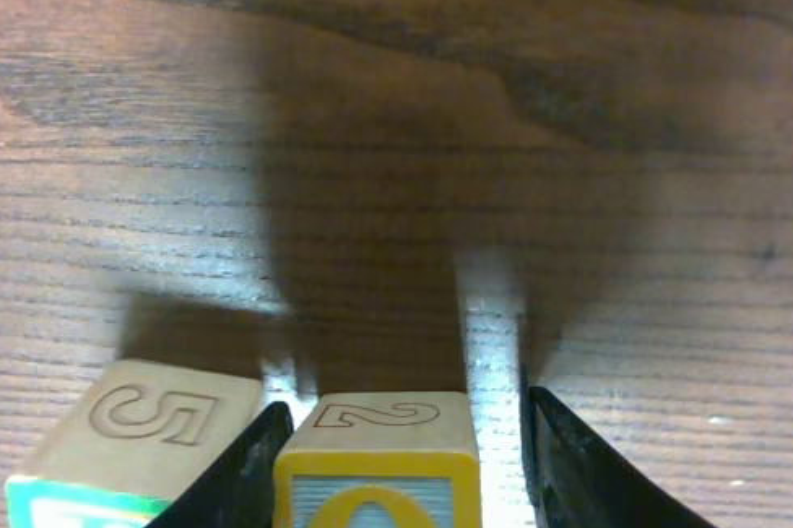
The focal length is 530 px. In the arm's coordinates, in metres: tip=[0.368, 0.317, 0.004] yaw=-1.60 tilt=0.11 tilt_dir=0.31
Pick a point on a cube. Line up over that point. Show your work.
Cube: at (377, 470)
Where the gripper would land: (395, 442)
Error right in the image ≈ -0.001 m
Error up in the image ≈ 0.008 m (measured parallel to the ground, though from here the point appears below the landing spot)
Image right, in the arm's axes = (cos(yaw), sin(yaw)) = (cos(-1.60), sin(-1.60)) = (-0.029, -1.000)
Image up, in the arm's axes = (-sin(yaw), cos(yaw)) = (1.000, -0.029)
Move = error right · image right + error up · image up = -0.001 · (-0.029, -1.000) + 0.008 · (1.000, -0.029) = (0.008, 0.001) m
Target = tip + move = (0.368, 0.317) + (0.008, 0.001) = (0.376, 0.318) m
Distance to move = √(0.008² + 0.001²) = 0.008 m
Lined up before the move (within 0.02 m)? 0.008 < 0.02, so yes
